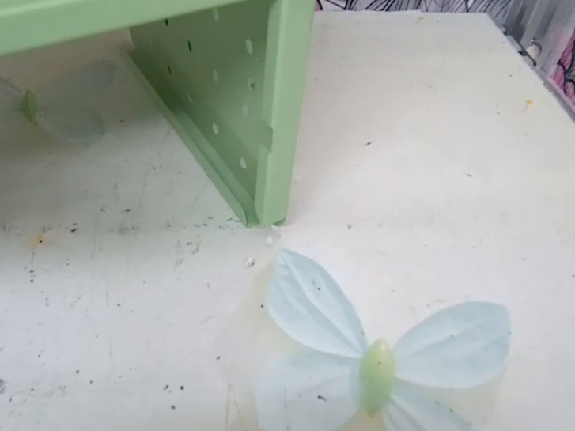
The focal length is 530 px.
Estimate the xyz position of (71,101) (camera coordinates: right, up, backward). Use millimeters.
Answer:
(-132, 64, -308)

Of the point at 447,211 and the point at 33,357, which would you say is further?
the point at 447,211

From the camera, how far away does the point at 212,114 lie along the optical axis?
256mm

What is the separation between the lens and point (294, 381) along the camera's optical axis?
20.9 centimetres

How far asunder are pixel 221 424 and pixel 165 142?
0.507ft

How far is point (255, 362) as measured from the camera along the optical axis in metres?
0.212

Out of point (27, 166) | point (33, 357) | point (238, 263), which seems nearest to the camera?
point (33, 357)

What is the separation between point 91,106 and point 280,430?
209 millimetres

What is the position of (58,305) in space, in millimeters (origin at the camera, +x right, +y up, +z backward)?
(-98, -36, -215)

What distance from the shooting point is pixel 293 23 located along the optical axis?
178 mm

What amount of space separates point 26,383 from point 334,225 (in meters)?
0.153

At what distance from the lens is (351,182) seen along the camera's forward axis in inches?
11.44

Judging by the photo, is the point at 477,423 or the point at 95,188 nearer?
the point at 477,423

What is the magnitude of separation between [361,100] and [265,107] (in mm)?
153

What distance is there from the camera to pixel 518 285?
258 millimetres

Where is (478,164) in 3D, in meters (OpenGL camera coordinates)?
(0.104, 0.026, -0.313)

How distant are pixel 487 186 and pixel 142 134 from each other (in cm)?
19.2

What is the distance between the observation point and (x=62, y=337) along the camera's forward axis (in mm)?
206

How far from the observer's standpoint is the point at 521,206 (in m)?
0.294

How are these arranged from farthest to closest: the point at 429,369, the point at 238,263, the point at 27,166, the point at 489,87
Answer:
the point at 489,87 > the point at 27,166 > the point at 238,263 > the point at 429,369

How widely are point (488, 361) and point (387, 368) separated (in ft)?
0.140

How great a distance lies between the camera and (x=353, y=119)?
32.8 cm

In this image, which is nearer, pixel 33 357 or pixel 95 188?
pixel 33 357
